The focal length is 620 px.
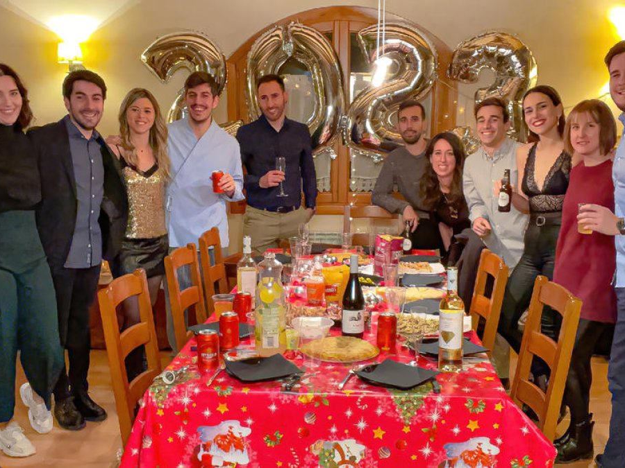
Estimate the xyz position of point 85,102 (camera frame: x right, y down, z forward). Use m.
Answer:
(-1.04, -0.60, 2.82)

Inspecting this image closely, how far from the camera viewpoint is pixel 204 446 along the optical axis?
1.46 metres

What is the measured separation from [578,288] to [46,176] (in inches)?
91.5

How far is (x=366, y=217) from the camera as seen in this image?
436 cm

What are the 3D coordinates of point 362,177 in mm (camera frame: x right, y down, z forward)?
(406, -461, 5073)

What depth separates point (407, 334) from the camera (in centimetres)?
177

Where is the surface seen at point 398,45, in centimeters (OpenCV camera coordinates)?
(63, -138, 452)

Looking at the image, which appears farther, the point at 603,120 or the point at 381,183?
the point at 381,183

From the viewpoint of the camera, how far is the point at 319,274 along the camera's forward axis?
266cm

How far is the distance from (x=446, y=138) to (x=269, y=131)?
114 centimetres

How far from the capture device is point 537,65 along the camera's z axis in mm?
4798

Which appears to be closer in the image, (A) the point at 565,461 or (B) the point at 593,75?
(A) the point at 565,461

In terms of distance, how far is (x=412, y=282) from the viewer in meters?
2.57

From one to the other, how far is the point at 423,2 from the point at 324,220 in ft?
6.15

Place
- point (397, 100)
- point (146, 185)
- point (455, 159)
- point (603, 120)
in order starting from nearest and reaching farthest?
point (603, 120) < point (146, 185) < point (455, 159) < point (397, 100)

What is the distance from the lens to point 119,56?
5022mm

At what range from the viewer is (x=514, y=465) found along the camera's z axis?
1.40 meters

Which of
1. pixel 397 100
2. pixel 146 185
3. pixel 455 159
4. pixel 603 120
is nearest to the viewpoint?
pixel 603 120

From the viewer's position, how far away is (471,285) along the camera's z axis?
336cm

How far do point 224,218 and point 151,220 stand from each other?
0.48 m

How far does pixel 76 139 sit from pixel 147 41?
2464 millimetres

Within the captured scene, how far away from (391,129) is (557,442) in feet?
8.84

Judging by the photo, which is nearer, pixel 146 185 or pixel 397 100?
pixel 146 185
